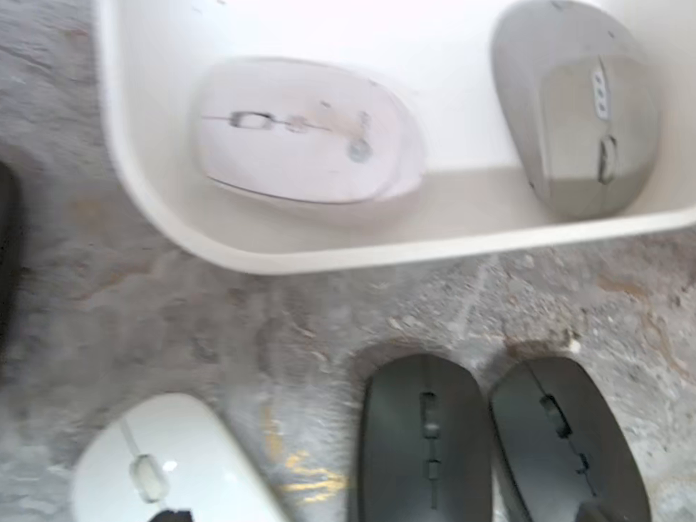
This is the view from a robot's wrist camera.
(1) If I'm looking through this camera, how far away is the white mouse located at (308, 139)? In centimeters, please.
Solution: About 19.1 centimeters.
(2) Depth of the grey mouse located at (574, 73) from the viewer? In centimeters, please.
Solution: 20.8 centimeters from the camera.
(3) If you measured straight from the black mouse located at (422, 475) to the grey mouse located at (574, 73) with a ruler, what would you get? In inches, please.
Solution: That's roughly 6.7 inches.
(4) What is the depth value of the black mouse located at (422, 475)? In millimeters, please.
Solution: Around 187 millimeters.
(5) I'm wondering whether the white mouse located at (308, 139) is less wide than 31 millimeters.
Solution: No.
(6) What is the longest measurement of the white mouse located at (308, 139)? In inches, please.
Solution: I'd put the white mouse located at (308, 139) at 3.9 inches.
